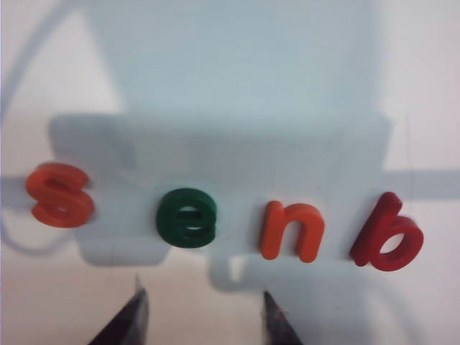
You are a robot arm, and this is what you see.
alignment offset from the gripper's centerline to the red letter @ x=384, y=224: 65 millimetres to the right / 0 millimetres up
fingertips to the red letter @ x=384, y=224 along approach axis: 34 millimetres
